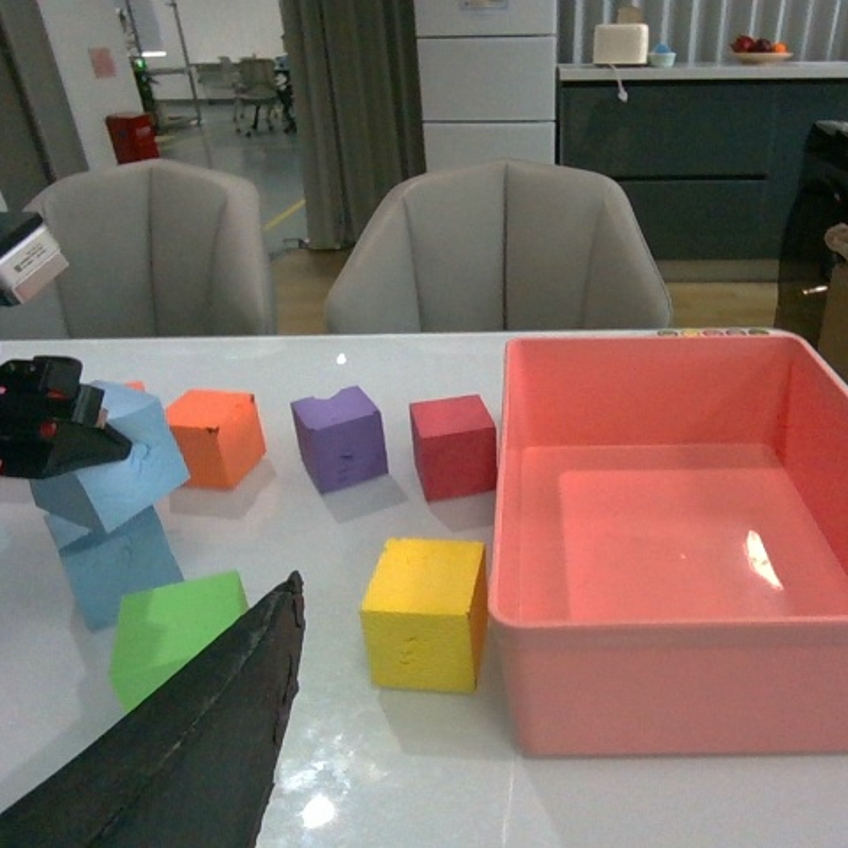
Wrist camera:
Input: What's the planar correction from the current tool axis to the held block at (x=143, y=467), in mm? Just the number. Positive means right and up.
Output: -233, -163
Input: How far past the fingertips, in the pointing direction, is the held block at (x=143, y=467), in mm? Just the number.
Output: 283
